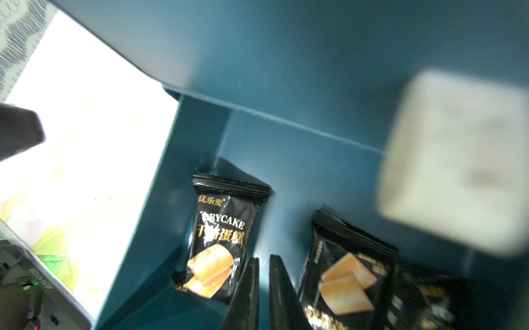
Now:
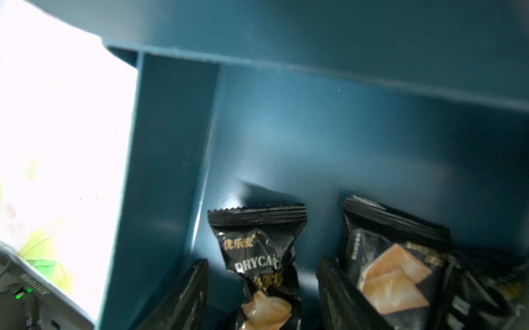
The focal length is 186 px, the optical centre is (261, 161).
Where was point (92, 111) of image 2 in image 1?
[119, 124]
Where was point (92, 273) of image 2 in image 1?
[96, 269]
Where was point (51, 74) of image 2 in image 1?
[90, 93]
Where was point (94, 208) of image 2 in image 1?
[108, 207]
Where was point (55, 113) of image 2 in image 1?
[87, 124]
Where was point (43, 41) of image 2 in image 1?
[87, 67]
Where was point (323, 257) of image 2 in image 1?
moved
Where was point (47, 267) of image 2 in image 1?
[55, 263]
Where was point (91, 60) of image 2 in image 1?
[124, 84]
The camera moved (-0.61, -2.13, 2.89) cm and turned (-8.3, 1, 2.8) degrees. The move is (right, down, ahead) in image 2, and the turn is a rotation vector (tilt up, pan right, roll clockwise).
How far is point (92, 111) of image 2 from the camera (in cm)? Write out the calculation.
In image 1: (119, 124)
Lens distortion: small
Without the rotation = (119, 124) rotated by (8.3, -1, -2.8) degrees = (106, 102)
Parallax in x = 106 - 92 = 14 px
Pixels from centre = 106 - 261 = -155 px
Depth = (focal length * move right - pixels from centre * move ahead) / parallax = (186 * (-0.61) - (-155) * 2.89) / 14 = (-113.46 - (-447.95)) / 14 = 334.49 / 14 = 23.9 cm
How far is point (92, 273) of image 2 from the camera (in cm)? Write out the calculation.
In image 1: (96, 269)
Lens distortion: small, but non-square pixels can throw off triangulation
Depth by eye: about 22.8 cm
